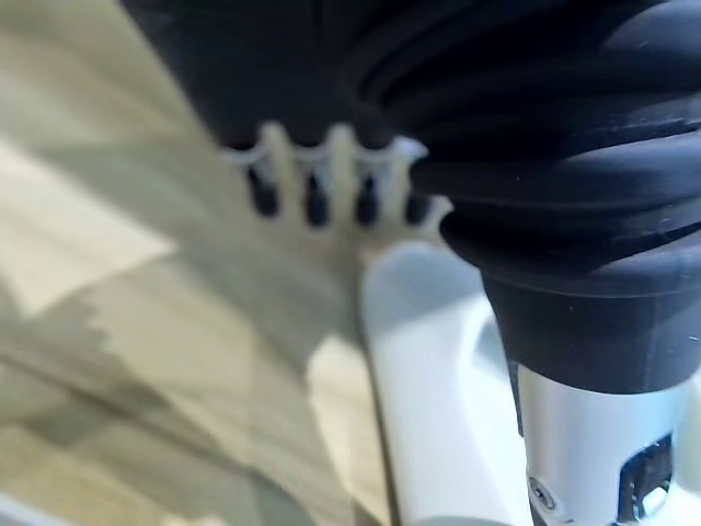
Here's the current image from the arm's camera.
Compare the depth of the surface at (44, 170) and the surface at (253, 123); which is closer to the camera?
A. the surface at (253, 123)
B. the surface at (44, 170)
A

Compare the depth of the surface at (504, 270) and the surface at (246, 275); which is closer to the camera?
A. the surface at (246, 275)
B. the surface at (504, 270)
B

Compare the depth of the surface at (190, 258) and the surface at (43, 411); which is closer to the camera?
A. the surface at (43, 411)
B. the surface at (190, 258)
A

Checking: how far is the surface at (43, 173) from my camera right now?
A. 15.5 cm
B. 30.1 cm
A

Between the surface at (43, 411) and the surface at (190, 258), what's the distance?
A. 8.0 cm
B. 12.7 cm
A

